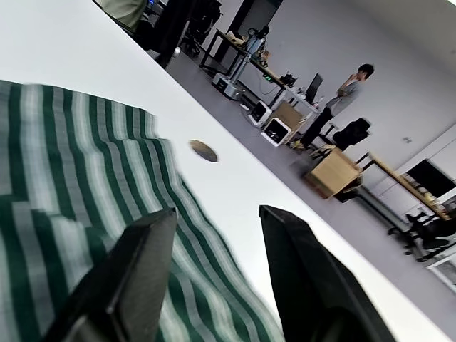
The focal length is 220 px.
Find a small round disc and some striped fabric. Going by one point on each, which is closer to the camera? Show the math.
Small round disc: at (204, 149), depth ≈ 36.7 cm
Striped fabric: at (79, 179), depth ≈ 18.9 cm
Compare the depths: 18.9 < 36.7
Closer to the camera: striped fabric
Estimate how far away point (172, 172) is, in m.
0.259
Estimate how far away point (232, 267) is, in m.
0.222
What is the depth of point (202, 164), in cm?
33.1
